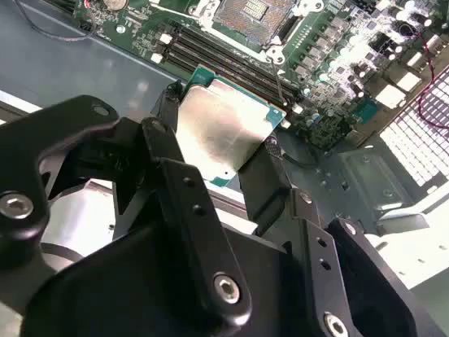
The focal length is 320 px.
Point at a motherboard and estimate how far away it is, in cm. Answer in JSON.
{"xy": [303, 29], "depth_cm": 29.2}
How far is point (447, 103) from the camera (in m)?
0.259
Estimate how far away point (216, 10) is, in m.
0.282
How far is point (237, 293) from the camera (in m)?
0.064
